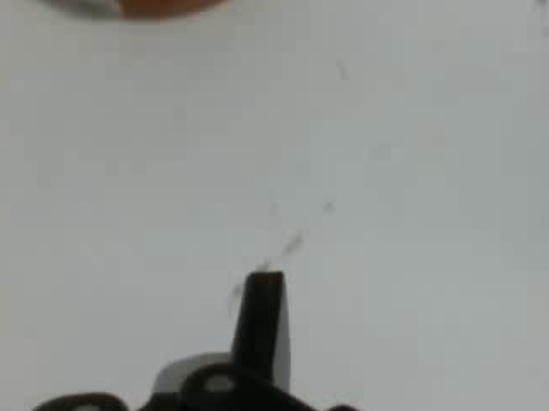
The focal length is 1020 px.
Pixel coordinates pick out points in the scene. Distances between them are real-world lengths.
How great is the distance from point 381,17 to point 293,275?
147mm

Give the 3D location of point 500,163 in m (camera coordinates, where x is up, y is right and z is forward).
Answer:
(0.020, 0.106, 0.479)

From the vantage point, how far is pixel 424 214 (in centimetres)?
46.1

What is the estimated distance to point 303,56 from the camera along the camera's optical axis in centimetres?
48.8

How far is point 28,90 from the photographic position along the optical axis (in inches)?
17.96

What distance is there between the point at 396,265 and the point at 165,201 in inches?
4.10

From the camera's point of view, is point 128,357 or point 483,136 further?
point 483,136

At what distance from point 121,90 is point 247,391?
343mm

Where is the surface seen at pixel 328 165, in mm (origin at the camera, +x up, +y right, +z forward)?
(18, 25, 464)

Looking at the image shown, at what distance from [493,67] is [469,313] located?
0.132 m

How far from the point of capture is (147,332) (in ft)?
1.376

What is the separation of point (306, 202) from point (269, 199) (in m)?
0.017

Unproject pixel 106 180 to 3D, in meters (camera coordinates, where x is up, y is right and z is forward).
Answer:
(0.011, -0.071, 0.444)

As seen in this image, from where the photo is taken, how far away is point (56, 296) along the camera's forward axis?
0.420 metres

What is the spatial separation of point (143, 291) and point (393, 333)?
0.347 ft

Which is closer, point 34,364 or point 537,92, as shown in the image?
point 34,364

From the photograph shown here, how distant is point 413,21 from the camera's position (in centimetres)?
50.6

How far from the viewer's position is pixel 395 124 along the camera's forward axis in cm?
47.9

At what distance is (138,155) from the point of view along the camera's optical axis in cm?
45.1

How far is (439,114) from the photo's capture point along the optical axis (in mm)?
485
